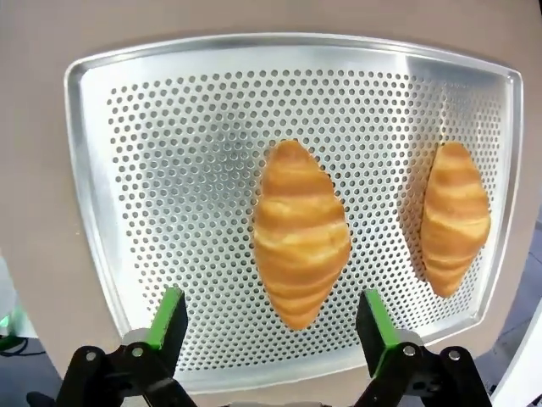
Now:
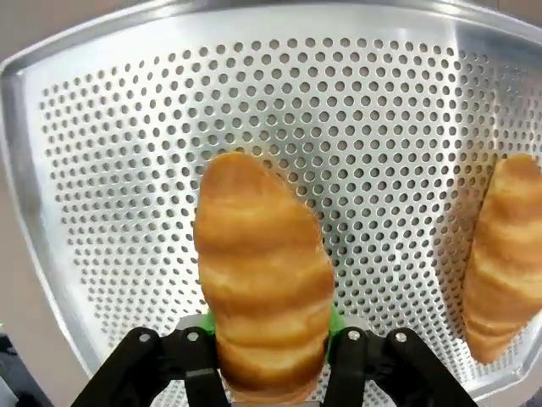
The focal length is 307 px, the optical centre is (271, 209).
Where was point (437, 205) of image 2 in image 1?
[397, 178]
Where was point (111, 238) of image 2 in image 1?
[166, 209]
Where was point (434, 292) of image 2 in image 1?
[400, 241]
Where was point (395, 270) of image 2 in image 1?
[372, 224]
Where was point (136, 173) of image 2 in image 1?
[194, 157]
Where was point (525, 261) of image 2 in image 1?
[463, 211]
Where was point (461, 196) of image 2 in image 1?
[413, 171]
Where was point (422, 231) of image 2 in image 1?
[388, 195]
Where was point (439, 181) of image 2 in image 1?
[398, 161]
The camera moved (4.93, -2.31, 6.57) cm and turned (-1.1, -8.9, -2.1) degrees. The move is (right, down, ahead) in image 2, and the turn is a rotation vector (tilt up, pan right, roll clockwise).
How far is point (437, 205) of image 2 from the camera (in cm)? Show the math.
Same point in image 1: (397, 178)
Lens distortion: too large to triangulate
Depth by eye ≈ 15.2 cm
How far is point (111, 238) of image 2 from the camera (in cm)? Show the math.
Same point in image 1: (166, 209)
Lens distortion: too large to triangulate
Depth by eye ≈ 15.8 cm
